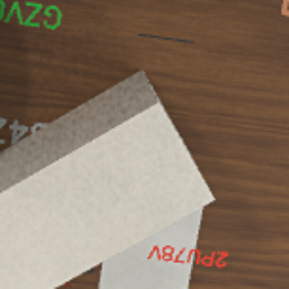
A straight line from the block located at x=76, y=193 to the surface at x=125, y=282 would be 86 millimeters long.
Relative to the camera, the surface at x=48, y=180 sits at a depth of 229 millimeters.
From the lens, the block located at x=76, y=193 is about 231 millimeters away.
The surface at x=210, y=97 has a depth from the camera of 287 millimeters.
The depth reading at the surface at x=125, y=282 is 305 millimeters.
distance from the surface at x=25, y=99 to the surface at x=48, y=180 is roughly 61 millimeters
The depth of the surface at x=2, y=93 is 279 millimeters.
